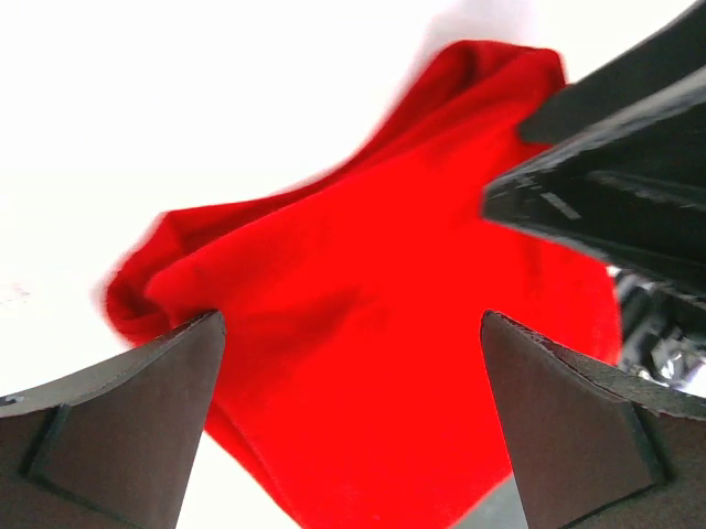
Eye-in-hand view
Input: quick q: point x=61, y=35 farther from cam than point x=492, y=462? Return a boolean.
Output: False
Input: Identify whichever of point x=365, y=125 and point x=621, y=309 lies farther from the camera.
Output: Comparing point x=365, y=125 with point x=621, y=309, the object at greater depth is point x=621, y=309.
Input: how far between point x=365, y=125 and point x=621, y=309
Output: Straight-line distance, point x=365, y=125 to point x=621, y=309: 27.5 cm.
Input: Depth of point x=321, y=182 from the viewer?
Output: Along the camera's viewing axis, point x=321, y=182 is 17.9 cm out.
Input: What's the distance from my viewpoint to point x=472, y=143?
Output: Looking through the camera, point x=472, y=143 is about 19.7 cm away.
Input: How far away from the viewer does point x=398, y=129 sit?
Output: The depth of point x=398, y=129 is 18.9 cm.
